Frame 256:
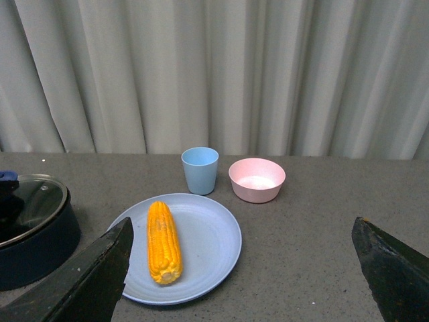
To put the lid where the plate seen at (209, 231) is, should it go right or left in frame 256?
right
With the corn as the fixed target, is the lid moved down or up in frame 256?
down
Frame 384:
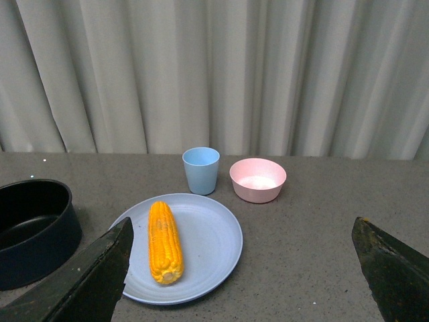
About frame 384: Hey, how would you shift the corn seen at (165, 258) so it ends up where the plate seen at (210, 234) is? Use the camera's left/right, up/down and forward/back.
right by 0.061 meters; up by 0.008 meters; forward by 0.100 meters
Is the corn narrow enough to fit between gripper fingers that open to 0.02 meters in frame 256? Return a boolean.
false
